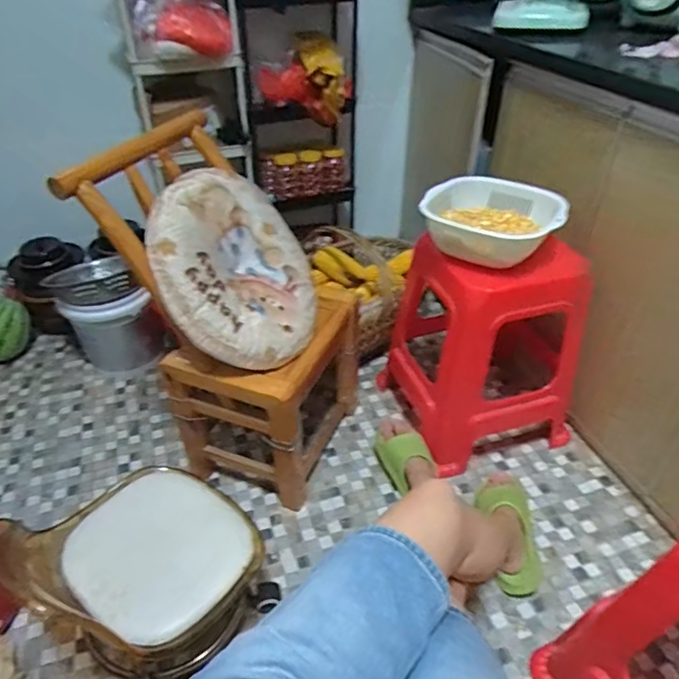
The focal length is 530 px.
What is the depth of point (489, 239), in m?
1.045
